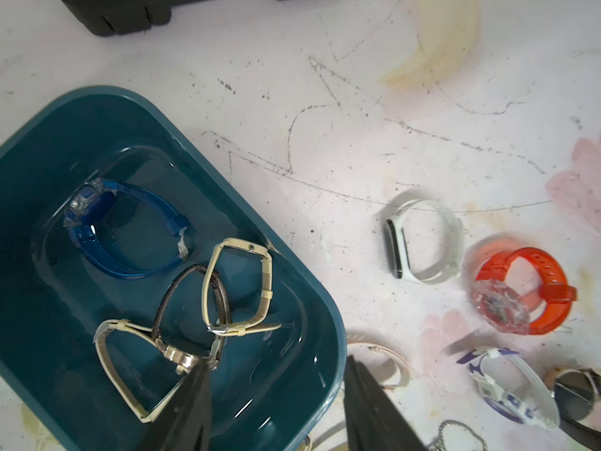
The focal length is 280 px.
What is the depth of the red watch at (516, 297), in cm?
23.6
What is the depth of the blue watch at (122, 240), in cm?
20.4
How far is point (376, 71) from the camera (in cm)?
25.6
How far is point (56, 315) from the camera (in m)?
0.22
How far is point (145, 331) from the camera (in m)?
0.22
